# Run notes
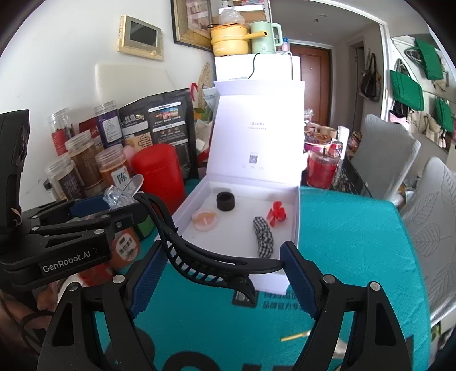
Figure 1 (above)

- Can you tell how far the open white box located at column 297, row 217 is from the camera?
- 29.7 centimeters
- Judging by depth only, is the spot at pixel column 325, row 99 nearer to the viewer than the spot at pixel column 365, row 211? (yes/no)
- No
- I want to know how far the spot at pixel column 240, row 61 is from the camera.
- 79.4 centimeters
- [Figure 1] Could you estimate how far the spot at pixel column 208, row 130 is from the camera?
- 48.0 centimeters
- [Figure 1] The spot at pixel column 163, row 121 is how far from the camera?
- 39.9 centimeters
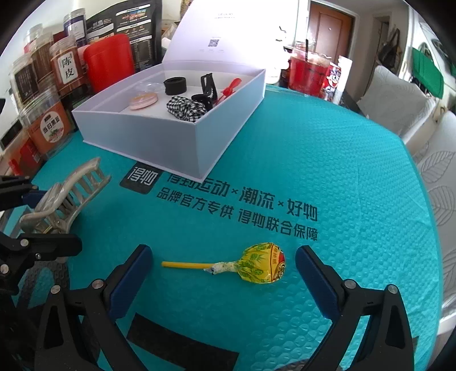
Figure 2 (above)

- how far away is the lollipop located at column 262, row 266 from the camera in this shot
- 8.6 centimeters
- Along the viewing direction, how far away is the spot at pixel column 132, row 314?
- 8.4 centimeters
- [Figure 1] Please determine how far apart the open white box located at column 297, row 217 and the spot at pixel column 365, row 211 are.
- 21.1 centimeters
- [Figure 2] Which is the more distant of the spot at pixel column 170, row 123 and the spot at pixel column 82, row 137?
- The spot at pixel column 82, row 137
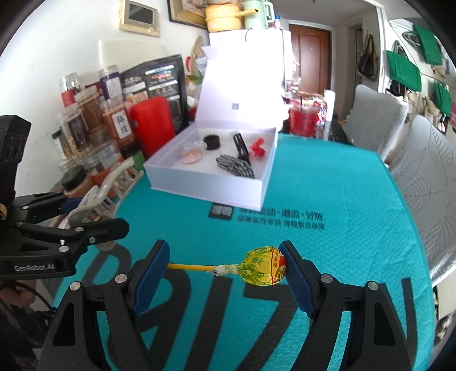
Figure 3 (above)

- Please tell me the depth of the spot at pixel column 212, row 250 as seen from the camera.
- 22.7 centimeters
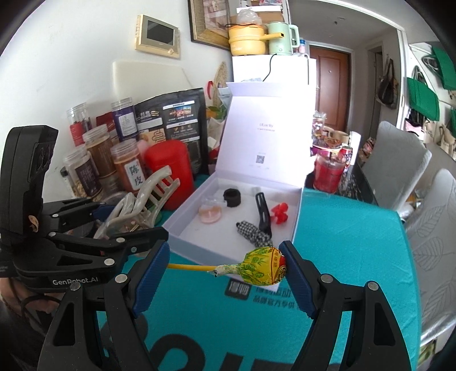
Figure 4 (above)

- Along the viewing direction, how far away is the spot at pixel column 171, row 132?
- 43.5 centimeters
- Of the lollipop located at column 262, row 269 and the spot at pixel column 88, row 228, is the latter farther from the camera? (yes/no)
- Yes
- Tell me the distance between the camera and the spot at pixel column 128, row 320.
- 4.6 centimeters
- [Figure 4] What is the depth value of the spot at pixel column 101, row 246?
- 9.7 centimeters
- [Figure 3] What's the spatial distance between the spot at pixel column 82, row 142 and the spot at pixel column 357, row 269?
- 53.8 centimeters
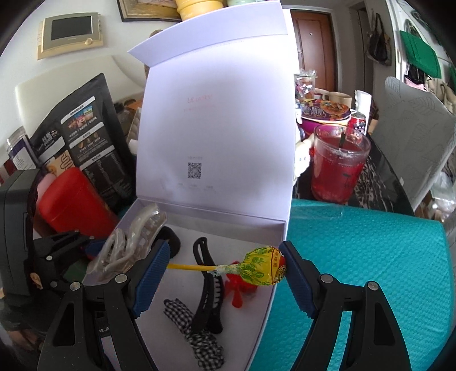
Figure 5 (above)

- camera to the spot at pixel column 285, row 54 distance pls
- 13.9 centimeters
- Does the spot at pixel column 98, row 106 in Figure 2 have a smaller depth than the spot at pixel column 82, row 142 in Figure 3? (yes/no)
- Yes
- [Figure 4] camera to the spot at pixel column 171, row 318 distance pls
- 21.2 centimeters
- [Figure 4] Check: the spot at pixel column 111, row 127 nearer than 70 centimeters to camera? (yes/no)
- Yes
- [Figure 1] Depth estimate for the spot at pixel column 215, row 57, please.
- 82.4 centimeters
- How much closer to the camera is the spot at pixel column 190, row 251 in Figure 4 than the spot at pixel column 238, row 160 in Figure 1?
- 11.7 centimeters
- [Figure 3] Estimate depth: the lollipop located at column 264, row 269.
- 8.8 centimeters
